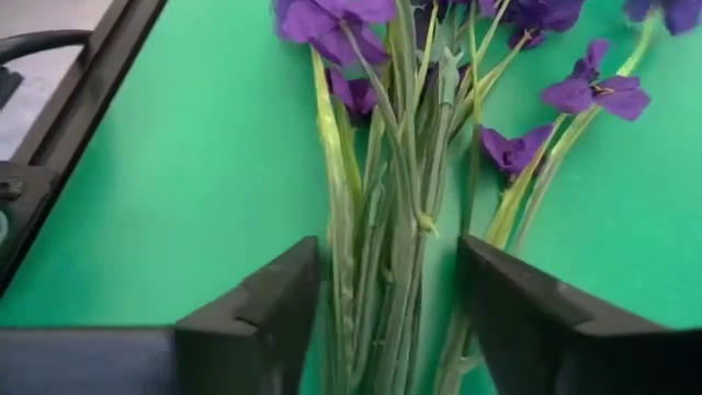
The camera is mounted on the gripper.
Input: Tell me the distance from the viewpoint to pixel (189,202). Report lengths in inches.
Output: It's about 4.5 inches away.
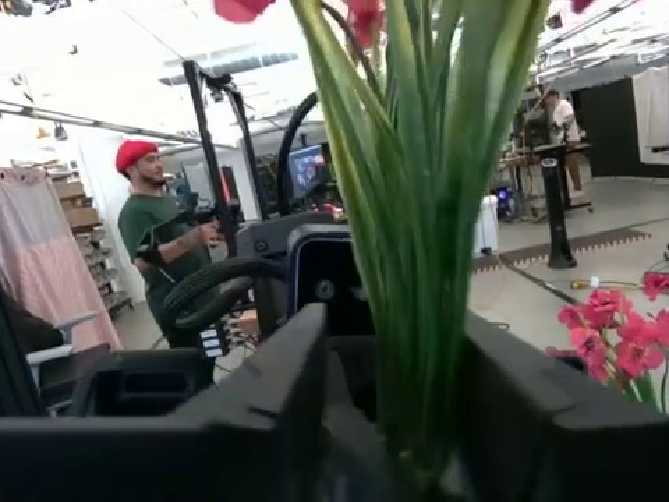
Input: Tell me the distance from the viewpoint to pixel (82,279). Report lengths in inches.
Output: It's about 123.7 inches away.
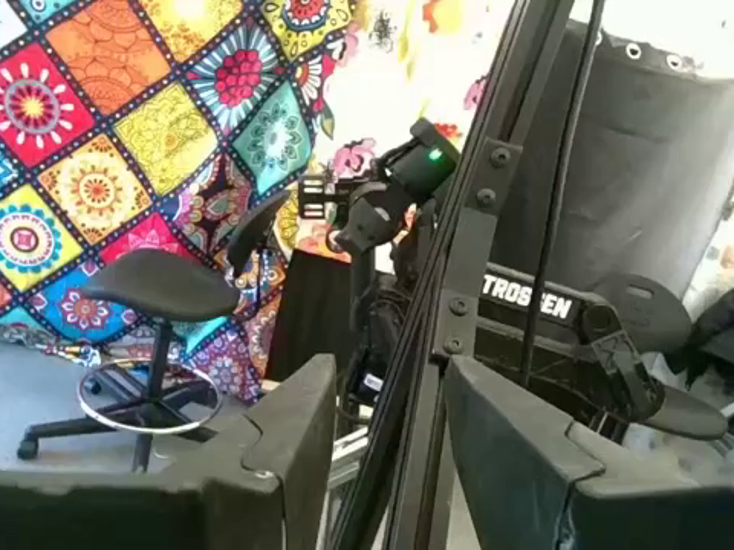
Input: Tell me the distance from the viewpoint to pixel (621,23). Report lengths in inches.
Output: It's about 80.4 inches away.
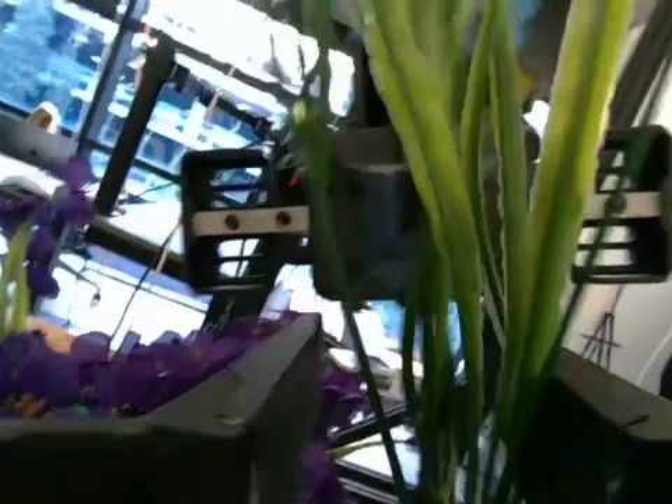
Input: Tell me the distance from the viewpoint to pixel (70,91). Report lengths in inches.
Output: It's about 116.6 inches away.
